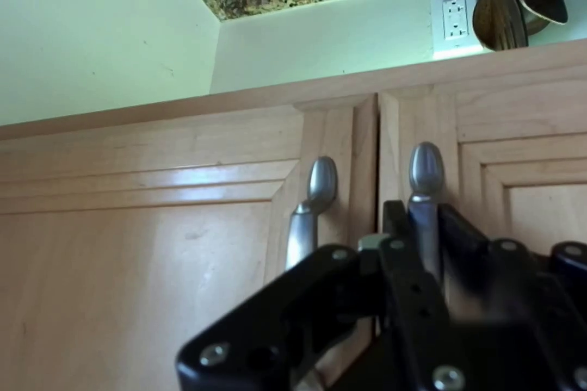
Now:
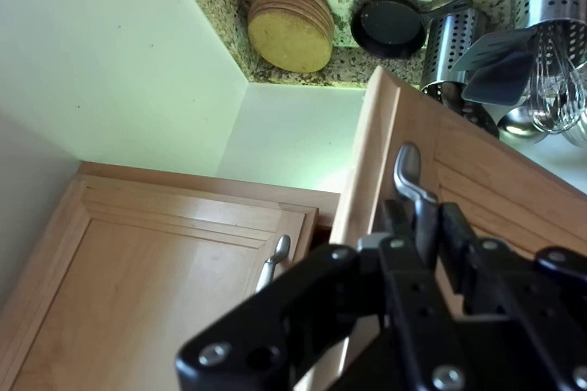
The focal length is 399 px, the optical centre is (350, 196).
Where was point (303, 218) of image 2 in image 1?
[352, 116]
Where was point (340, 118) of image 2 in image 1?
[349, 36]
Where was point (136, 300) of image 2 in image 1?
[62, 345]
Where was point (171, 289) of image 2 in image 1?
[121, 312]
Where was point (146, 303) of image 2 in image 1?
[79, 347]
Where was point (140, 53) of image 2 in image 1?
out of view
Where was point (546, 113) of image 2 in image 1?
out of view
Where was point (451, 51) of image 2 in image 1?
out of view
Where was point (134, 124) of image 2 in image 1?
[53, 74]
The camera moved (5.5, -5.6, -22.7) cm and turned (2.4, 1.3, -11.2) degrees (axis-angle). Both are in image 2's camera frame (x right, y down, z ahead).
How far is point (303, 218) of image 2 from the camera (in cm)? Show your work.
Match in image 1: (352, 116)
Lens distortion: small
Without the rotation = (352, 116) rotated by (-2.4, -1.3, 11.2) degrees = (357, 134)
Disparity in y = 134 − 218 = -84 px
Pixels from centre = 134 − 196 = -62 px
Depth = (focal length × move down − pixels from centre × move ahead) ÷ disparity = (399 × (-5.6) − (-62) × (-22.7)) ÷ (-84) = (-2234.4 − 1407.4) ÷ (-84) = -3641.8 ÷ (-84) = 43.4 cm
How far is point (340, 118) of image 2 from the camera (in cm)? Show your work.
Match in image 1: (349, 36)
Lens distortion: small
Without the rotation = (349, 36) rotated by (-2.4, -1.3, 11.2) degrees = (369, 57)
Disparity in y = 57 − 118 = -61 px
Pixels from centre = 57 − 196 = -139 px
Depth = (focal length × move down − pixels from centre × move ahead) ÷ disparity = (399 × (-5.6) − (-139) × (-22.7)) ÷ (-61) = (-2234.4 − 3155.3) ÷ (-61) = -5389.7 ÷ (-61) = 88.4 cm
